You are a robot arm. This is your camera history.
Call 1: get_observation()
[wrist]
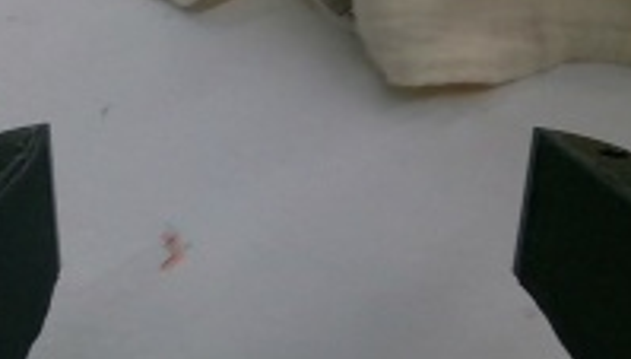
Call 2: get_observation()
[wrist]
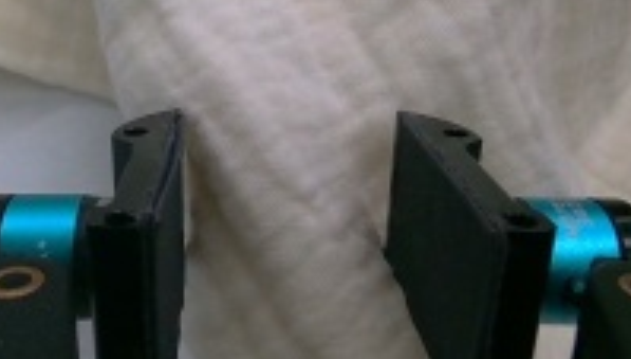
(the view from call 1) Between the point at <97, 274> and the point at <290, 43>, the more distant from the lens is the point at <290, 43>.
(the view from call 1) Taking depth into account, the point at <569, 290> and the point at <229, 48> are 0.15 metres apart.
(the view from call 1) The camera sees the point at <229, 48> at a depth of 0.22 metres.
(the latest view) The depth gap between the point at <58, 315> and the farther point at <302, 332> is 0.04 metres.
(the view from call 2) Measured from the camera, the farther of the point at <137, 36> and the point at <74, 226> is the point at <137, 36>.
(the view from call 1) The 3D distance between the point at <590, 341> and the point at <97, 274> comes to 0.12 metres.
